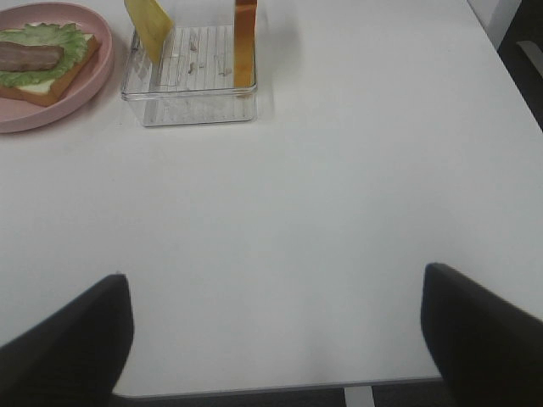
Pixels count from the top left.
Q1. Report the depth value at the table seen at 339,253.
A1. The table seen at 339,253 appears at a camera distance of 13.9 in.

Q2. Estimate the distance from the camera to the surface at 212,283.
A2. In camera coordinates, the surface at 212,283 has a depth of 13.5 in.

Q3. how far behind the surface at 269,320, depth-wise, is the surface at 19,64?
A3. Along the optical axis, the surface at 19,64 is offset behind the surface at 269,320 by 5.3 in.

